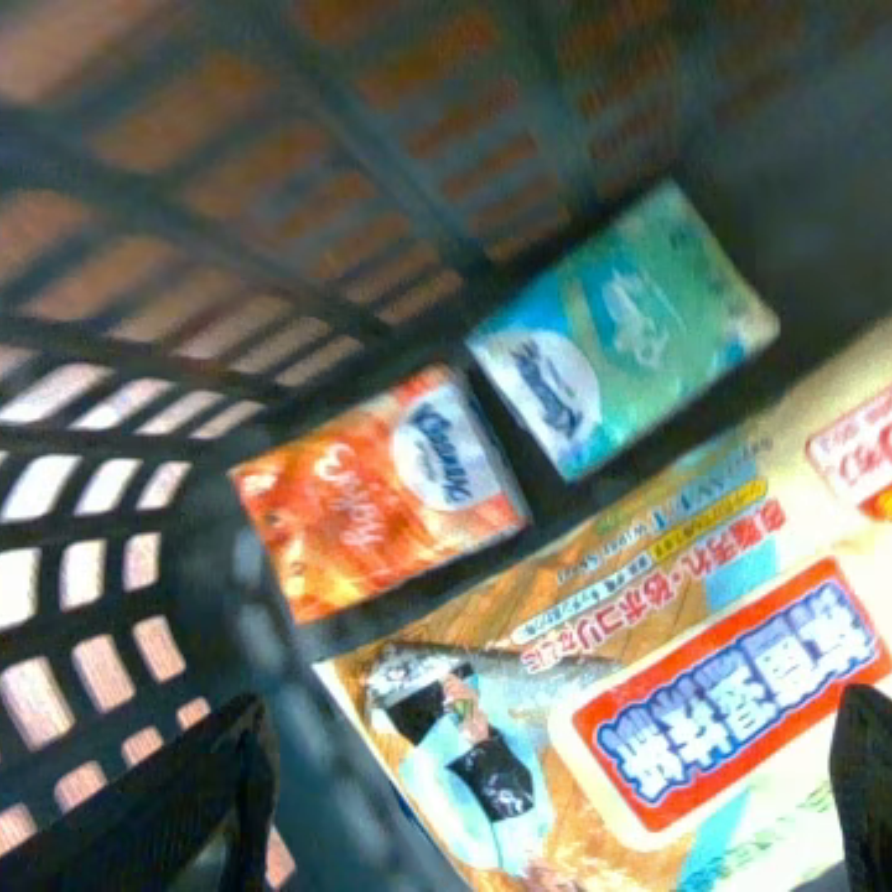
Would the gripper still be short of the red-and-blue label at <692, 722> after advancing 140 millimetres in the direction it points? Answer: No.
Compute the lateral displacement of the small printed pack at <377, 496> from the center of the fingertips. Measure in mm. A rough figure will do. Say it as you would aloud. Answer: Left fifty-three millimetres.
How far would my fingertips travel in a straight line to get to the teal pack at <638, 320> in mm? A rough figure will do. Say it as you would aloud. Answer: One hundred forty-six millimetres.
